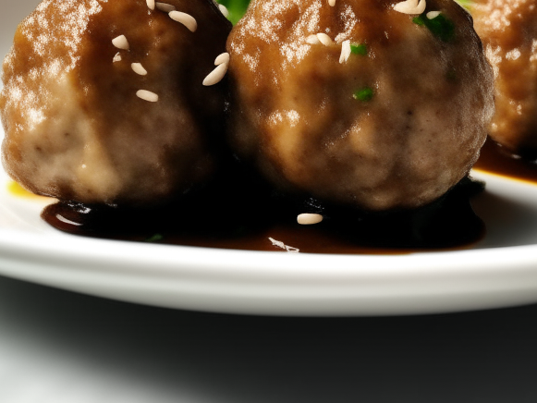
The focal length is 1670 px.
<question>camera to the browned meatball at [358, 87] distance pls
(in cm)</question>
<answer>24.8 centimeters</answer>
